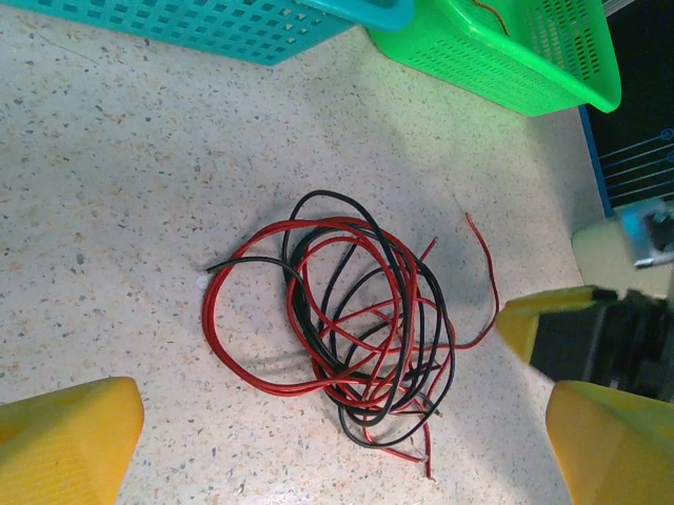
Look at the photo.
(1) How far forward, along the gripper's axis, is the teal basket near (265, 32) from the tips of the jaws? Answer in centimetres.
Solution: For the fingertips to be even with the teal basket near (265, 32), the arm must advance 21.0 centimetres.
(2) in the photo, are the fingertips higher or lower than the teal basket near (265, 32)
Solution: The fingertips are lower in the photo.
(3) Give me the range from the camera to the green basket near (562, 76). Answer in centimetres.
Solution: From the lens, the green basket near (562, 76) is about 38.1 centimetres away.
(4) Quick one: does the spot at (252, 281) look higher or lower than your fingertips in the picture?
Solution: The spot at (252, 281) is higher in the picture.
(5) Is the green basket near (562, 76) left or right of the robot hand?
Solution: To reach the green basket near (562, 76), the hand has to go right.
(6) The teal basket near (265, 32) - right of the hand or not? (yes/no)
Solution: no
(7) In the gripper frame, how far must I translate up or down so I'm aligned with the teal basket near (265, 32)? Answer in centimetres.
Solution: Viewed through the wrist-mounted camera, the teal basket near (265, 32) is displaced vertically from the gripper's boresight by 7.9 centimetres up.
